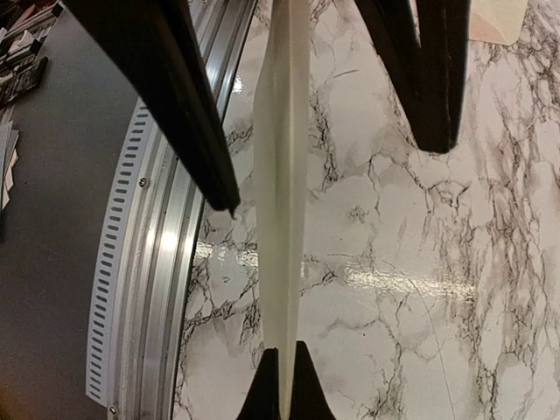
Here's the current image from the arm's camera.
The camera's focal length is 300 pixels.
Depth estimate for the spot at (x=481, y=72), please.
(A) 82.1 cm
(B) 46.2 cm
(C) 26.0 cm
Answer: C
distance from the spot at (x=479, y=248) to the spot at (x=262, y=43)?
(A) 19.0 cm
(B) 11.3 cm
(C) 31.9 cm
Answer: C
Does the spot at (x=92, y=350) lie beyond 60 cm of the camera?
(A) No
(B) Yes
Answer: A
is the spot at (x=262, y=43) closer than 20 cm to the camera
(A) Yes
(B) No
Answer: B
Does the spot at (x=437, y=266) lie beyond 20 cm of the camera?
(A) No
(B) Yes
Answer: B
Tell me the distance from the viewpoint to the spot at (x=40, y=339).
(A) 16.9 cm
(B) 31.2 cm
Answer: B
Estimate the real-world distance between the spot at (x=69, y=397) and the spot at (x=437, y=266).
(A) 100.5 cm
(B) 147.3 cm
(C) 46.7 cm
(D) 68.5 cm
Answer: C
